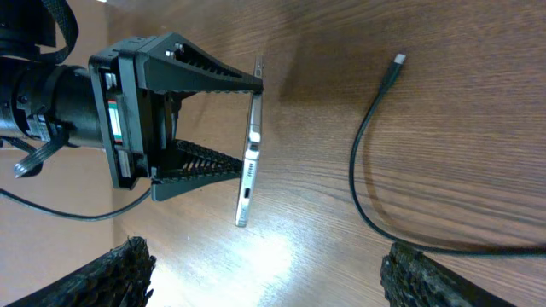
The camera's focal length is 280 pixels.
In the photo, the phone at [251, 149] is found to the left of the gripper.
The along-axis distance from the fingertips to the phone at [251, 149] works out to 6.4 cm.
